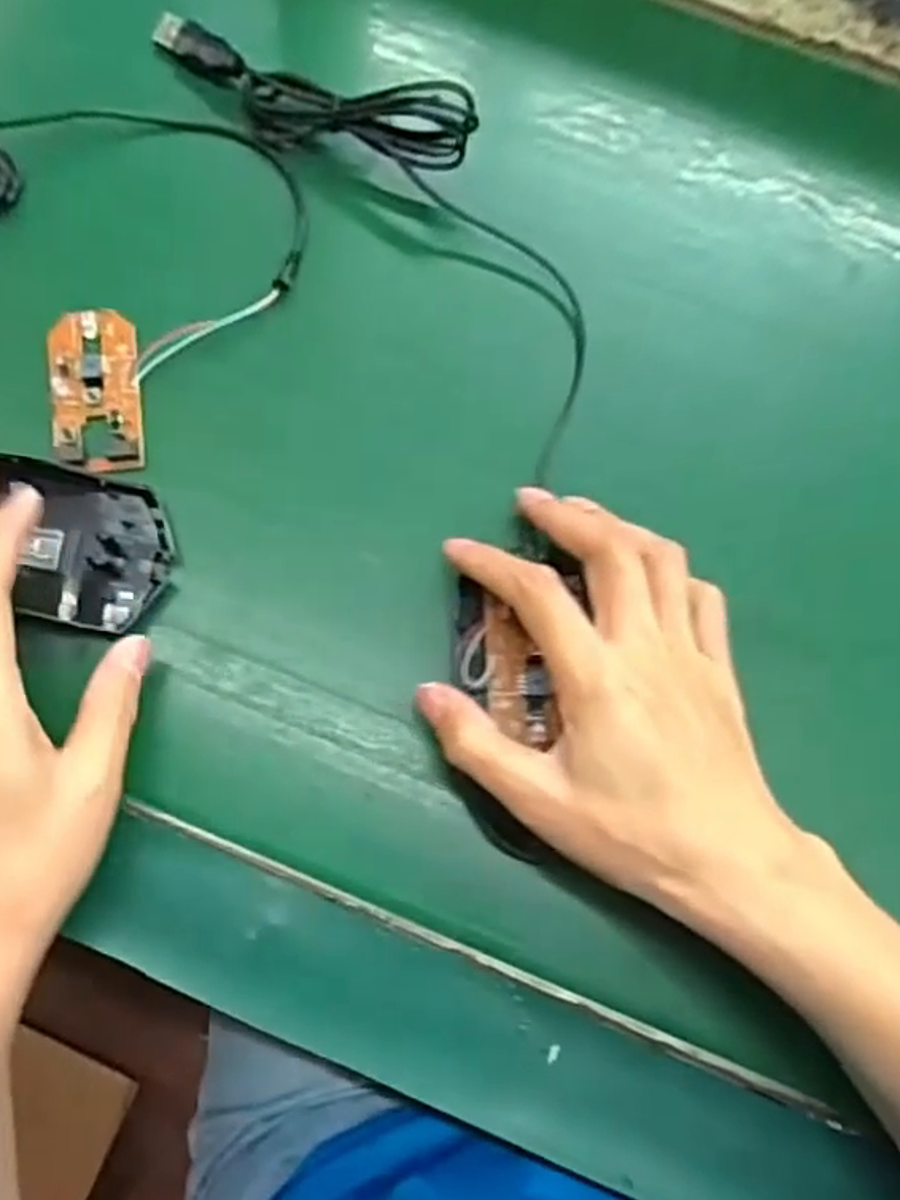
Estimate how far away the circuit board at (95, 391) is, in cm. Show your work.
Edges: (90, 309), (99, 473)
True size ≈ 6.6 cm
Apparent size = √((99 - 90)² + (473 - 309)²) = 164 px
Focal length ≈ 930 px
Depth = focal length · true size / apparent size = 930 · 6.6 / 164 = 37.4 cm
